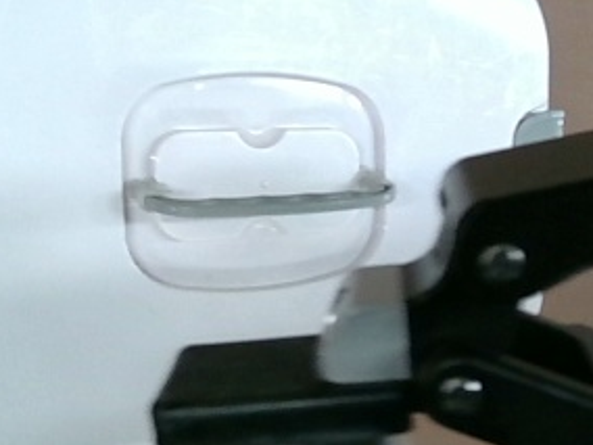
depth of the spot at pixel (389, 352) 11.6 cm
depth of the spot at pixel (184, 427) 11.7 cm
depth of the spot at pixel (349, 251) 38.5 cm
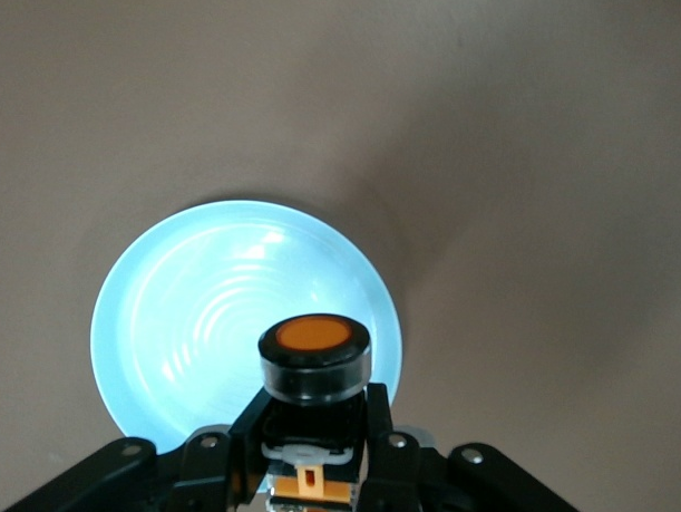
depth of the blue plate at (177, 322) 26.8 cm
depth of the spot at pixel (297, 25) 24.7 cm
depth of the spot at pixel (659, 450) 29.7 cm
